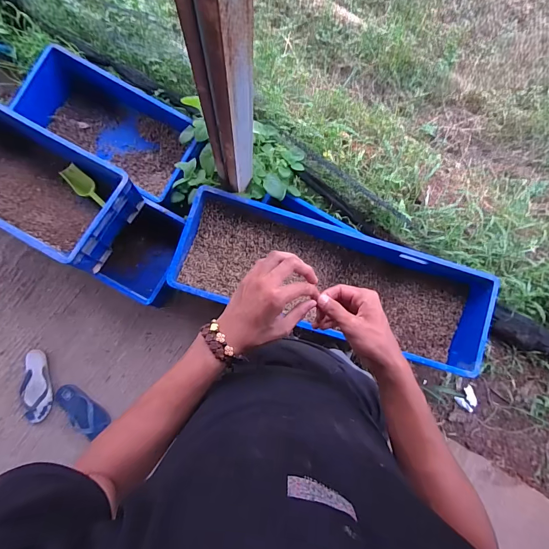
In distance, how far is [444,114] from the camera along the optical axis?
156.8cm

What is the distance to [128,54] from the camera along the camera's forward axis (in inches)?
53.07

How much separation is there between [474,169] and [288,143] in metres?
0.867

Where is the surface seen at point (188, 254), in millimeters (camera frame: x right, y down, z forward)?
(-283, -65, 1121)

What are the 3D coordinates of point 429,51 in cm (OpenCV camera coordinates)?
(69.7, -99.9, 152.9)

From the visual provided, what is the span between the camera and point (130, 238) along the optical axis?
53.73 inches

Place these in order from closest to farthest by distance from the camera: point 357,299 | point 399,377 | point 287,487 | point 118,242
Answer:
point 287,487 → point 399,377 → point 357,299 → point 118,242

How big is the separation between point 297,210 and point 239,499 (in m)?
1.132

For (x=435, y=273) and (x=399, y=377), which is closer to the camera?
(x=399, y=377)

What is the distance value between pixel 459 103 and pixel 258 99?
950mm

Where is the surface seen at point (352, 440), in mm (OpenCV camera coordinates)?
(71, 152, 311)

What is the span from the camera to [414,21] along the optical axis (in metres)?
1.539

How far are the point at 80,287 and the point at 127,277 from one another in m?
0.180

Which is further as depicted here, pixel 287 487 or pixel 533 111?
pixel 533 111

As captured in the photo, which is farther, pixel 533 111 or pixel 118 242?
pixel 533 111

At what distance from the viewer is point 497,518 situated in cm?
147.8

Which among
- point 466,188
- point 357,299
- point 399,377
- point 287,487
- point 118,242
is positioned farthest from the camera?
point 466,188

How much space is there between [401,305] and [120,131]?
1348 mm

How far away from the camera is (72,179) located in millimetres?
1237

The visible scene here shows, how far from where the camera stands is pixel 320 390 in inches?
16.29

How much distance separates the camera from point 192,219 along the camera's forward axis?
1.070 metres

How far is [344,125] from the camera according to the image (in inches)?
53.89

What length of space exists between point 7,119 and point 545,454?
2.447 meters
